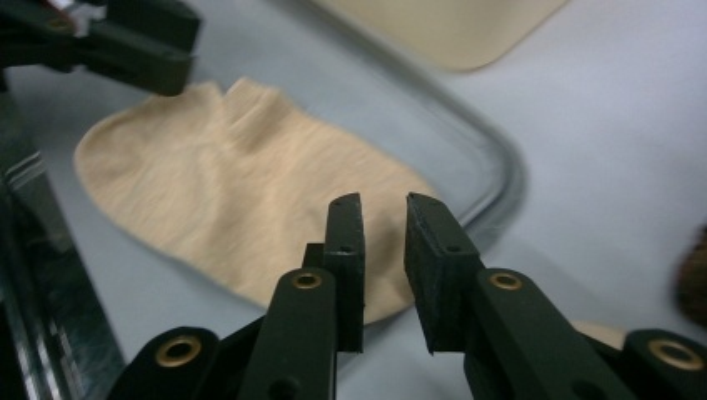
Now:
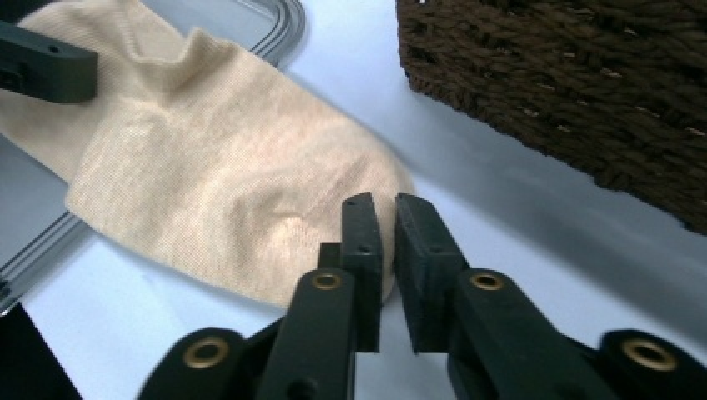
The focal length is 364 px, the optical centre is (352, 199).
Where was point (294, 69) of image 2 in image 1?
[512, 240]
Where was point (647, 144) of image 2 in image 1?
out of view
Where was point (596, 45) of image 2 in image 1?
out of view
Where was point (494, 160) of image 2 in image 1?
out of view
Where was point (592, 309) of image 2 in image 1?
out of view
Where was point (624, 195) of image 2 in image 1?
out of view
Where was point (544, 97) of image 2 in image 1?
out of view
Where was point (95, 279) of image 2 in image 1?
out of view
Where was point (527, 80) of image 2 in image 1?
out of view
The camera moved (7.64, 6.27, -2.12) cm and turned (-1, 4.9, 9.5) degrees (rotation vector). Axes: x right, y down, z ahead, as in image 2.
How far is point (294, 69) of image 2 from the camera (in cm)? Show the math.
Match in image 1: (512, 240)
Lens distortion: small
Corrected for the turn = (512, 240) rotated by (1, -4.9, -9.5) degrees = (480, 209)
Shift in x = 480 - 294 = 186 px
Pixels from centre = 480 - 352 = 128 px
Depth = (focal length * move right - pixels from centre * move ahead) / shift = (364 * 7.64 - 128 * (-2.12)) / 186 = (2780.96 - (-271.36)) / 186 = 3052.32 / 186 = 16.4 cm
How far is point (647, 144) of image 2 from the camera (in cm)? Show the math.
Match in image 1: out of view, so can't triangulate
Estimated depth: about 9.9 cm
